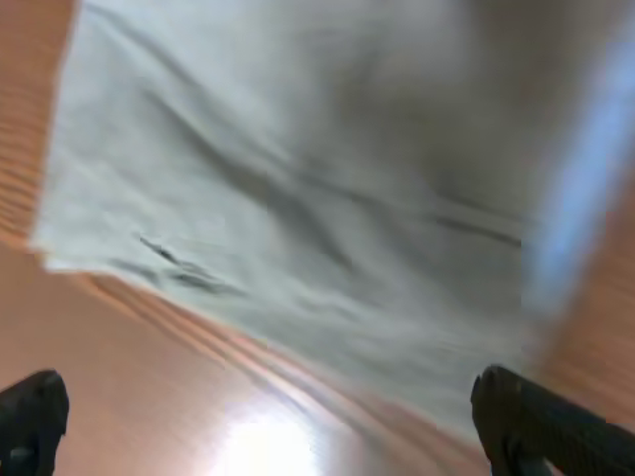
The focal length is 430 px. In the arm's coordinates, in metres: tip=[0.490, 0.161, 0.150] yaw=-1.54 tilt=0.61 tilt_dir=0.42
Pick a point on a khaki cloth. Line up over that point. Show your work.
Khaki cloth: at (281, 172)
Where the gripper would land: (338, 324)
Offset right in the picture: about -0.030 m
Offset up in the picture: about 0.087 m
Picture right, in the arm's axes = (cos(yaw), sin(yaw)) = (cos(-1.54), sin(-1.54)) = (0.031, -1.000)
Picture up, in the arm's axes = (-sin(yaw), cos(yaw)) = (1.000, 0.031)
Move = offset right * picture right + offset up * picture up = -0.030 * (0.031, -1.000) + 0.087 * (1.000, 0.031) = (0.086, 0.033) m
Target = tip + move = (0.490, 0.161) + (0.086, 0.033) = (0.576, 0.194) m
Distance to move = sqrt(0.086^2 + 0.033^2) = 0.092 m
Lined up already (within 0.02 m)? 0.092 >= 0.02, so no
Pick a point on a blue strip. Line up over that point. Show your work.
Blue strip: at (585, 172)
Where the gripper would land: (338, 324)
Offset right in the picture: about 0.126 m
Offset up in the picture: about 0.080 m
Picture right, in the arm's axes = (cos(yaw), sin(yaw)) = (cos(-1.54), sin(-1.54)) = (0.031, -1.000)
Picture up, in the arm's axes = (-sin(yaw), cos(yaw)) = (1.000, 0.031)
Move = offset right * picture right + offset up * picture up = 0.126 * (0.031, -1.000) + 0.080 * (1.000, 0.031) = (0.084, -0.124) m
Target = tip + move = (0.490, 0.161) + (0.084, -0.124) = (0.574, 0.037) m
Distance to move = sqrt(0.084^2 + (-0.124)^2) = 0.150 m
Lined up already (within 0.02 m)? 0.150 >= 0.02, so no
